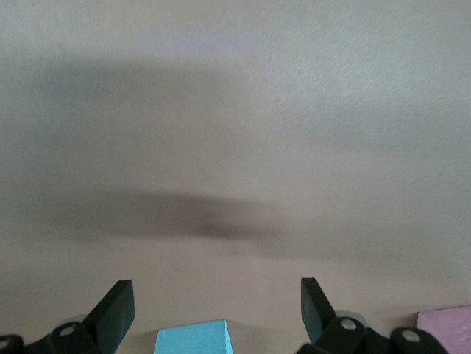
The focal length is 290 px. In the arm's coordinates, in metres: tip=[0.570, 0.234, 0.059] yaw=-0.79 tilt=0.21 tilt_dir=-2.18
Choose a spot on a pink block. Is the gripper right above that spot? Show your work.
Pink block: pixel (449, 324)
Where the gripper would land: (219, 228)
Gap right in the image ≈ 0.204 m
Gap up in the image ≈ -0.098 m
Image right, in the arm's axes = (cos(yaw), sin(yaw)) = (cos(-0.79), sin(-0.79)) = (0.704, -0.710)
Image up, in the arm's axes = (-sin(yaw), cos(yaw)) = (0.710, 0.704)
Move = gap right × image right + gap up × image up = 0.204 × (0.704, -0.710) + (-0.098) × (0.710, 0.704) = (0.074, -0.214) m
Goal = tip + move = (0.570, 0.234) + (0.074, -0.214) = (0.644, 0.020) m
Distance to move = √(0.074² + (-0.214)²) = 0.226 m
Lined up (within 0.02 m)? 0.226 ≥ 0.02, so no
